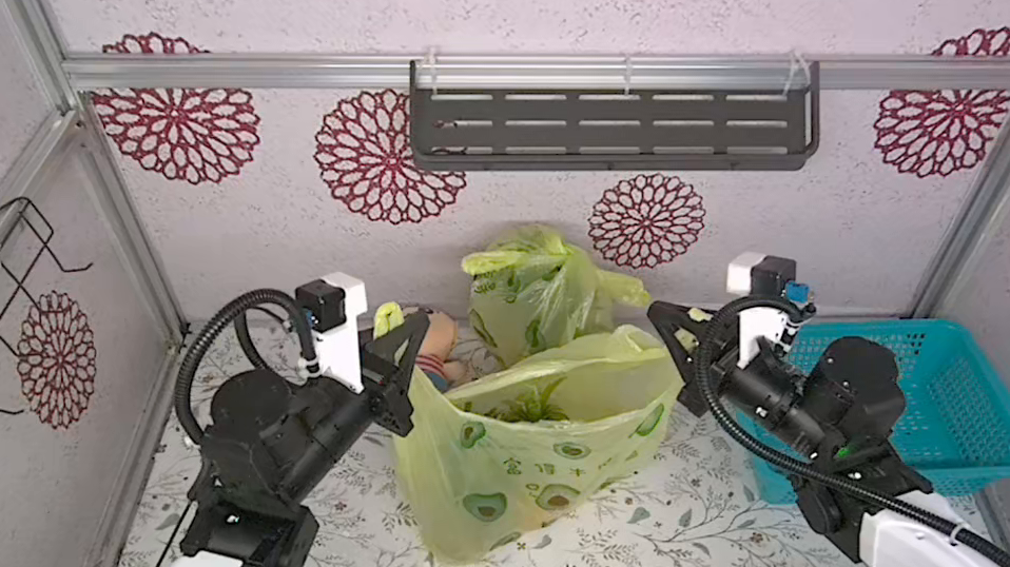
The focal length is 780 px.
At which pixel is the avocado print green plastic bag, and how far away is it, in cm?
(535, 291), 96.8 cm
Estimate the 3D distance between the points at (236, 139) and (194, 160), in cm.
7.4
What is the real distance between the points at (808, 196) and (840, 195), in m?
0.05
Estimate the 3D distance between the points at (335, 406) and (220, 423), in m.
0.11
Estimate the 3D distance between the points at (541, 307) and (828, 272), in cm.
52.9
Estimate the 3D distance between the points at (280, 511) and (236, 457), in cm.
7.6
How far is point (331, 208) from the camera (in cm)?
112.0
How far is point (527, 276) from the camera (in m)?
1.00
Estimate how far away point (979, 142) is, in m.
1.05
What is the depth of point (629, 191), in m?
1.11
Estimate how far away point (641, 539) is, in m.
1.00
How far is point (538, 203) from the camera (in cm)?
112.4
